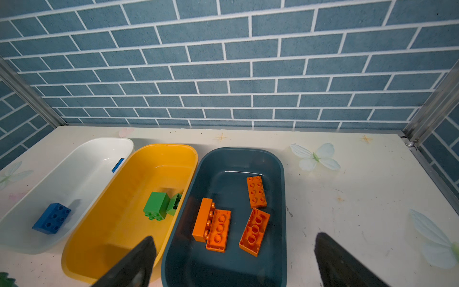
The yellow tub at (158, 169) is the target. Does the orange brick at (257, 223) need to go farther from the camera or closer to it to reach it? Answer with one word.
Farther
I need the image direction: is the orange brick at (257, 223) up or down from the yellow tub at (158, 169) in this shot?
Down
Is the small four-stud blue brick at (53, 217) too far for the gripper's fingertips, given they can travel 60 cm at most? Answer yes or no.
No
